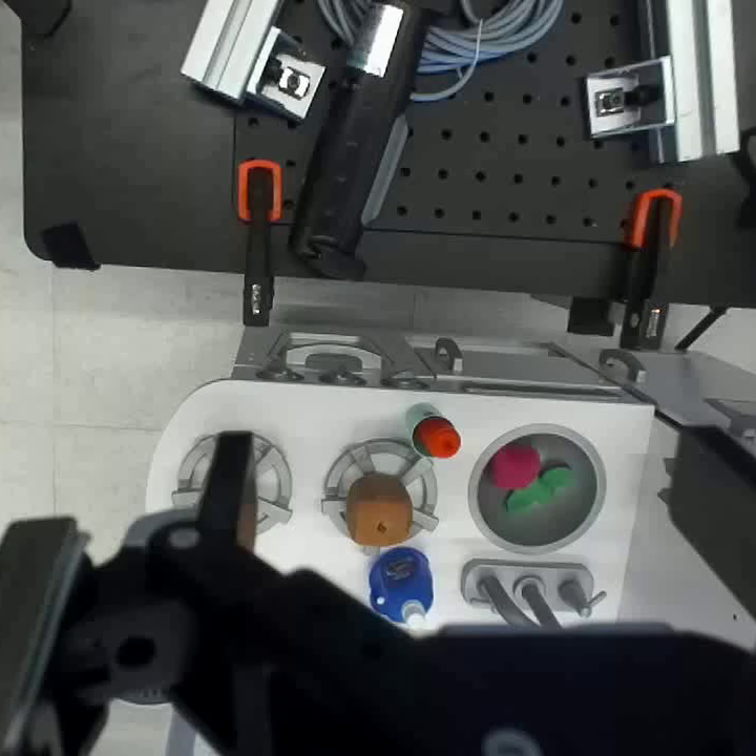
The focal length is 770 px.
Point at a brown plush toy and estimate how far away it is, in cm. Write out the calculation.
Location: (379, 510)
Edge pixels: (379, 473), (379, 547)
Size in pixels = 547 - 473 = 74 px
True size ~ 8.5 cm
Distance from the camera = focal length * true size / size in pixels = 770 * 8.5 / 74 = 88.4 cm
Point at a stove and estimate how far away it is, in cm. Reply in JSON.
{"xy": [452, 541], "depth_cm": 92.7}
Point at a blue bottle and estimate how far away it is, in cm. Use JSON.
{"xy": [399, 578], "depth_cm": 89.1}
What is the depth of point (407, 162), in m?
0.523
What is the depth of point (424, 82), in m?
0.511
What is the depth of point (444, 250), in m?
0.543
